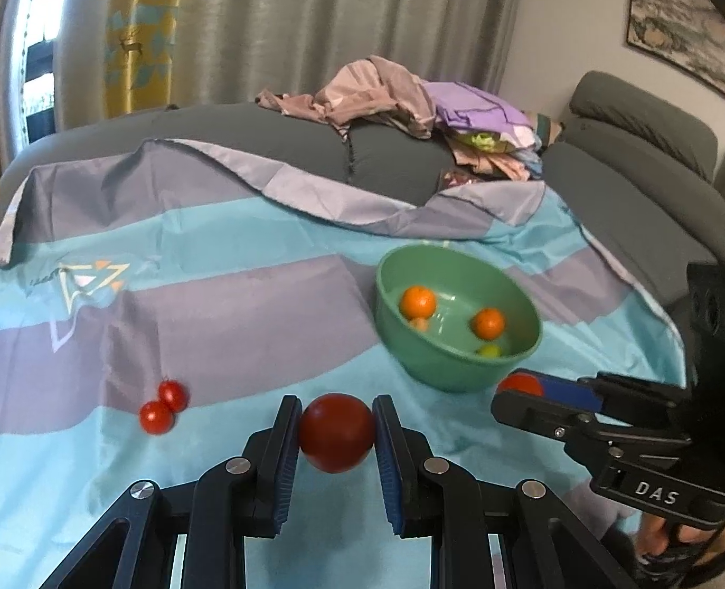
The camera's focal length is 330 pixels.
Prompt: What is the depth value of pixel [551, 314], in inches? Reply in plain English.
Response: The estimated depth of pixel [551, 314] from the camera is 20.6 inches.

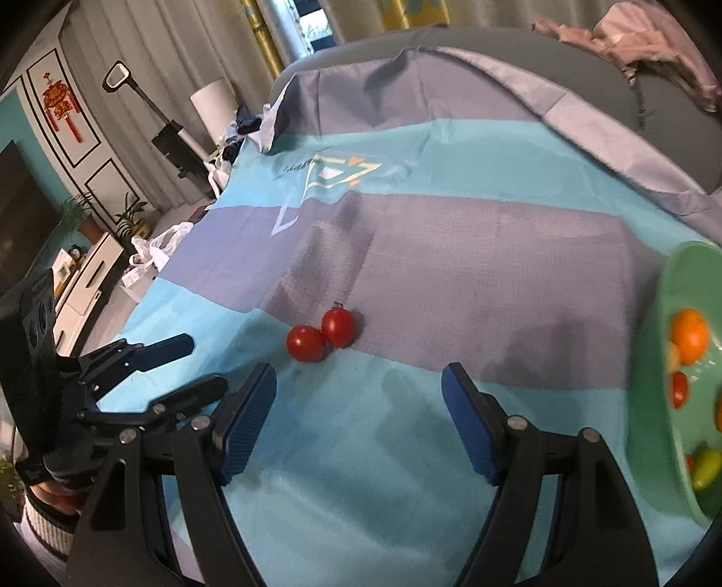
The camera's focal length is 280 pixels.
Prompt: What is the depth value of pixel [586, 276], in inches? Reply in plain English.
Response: The estimated depth of pixel [586, 276] from the camera is 6.5 inches.

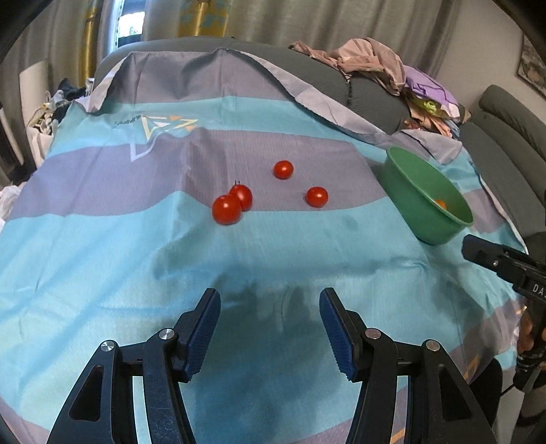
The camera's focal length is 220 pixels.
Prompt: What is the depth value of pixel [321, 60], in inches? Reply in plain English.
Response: The estimated depth of pixel [321, 60] from the camera is 20.5 inches.

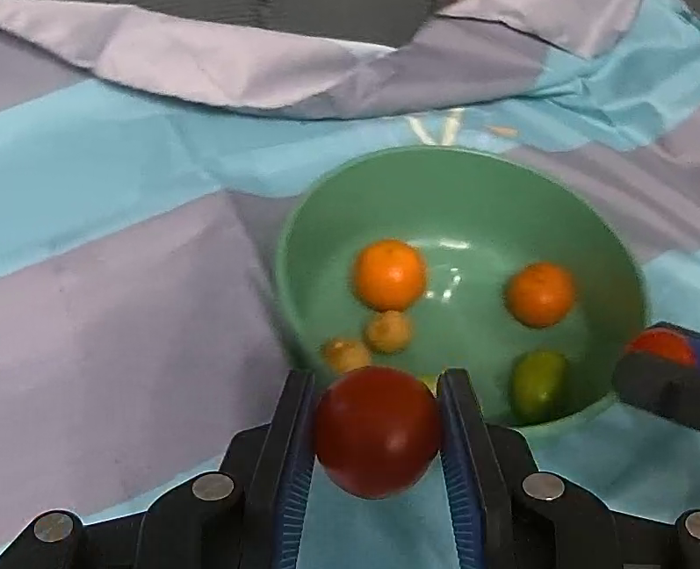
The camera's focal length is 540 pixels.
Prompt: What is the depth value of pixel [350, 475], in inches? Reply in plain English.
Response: The estimated depth of pixel [350, 475] from the camera is 4.2 inches.

